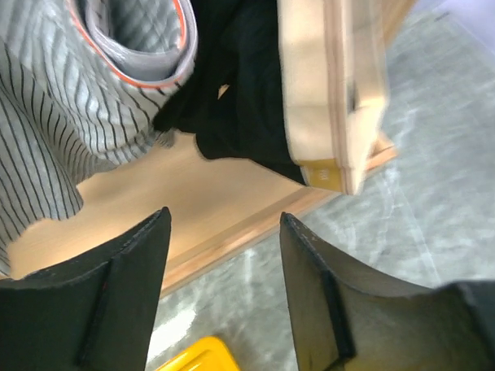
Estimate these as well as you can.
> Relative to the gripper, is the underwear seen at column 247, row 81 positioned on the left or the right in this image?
right
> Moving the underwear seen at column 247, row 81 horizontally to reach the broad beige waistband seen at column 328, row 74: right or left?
right
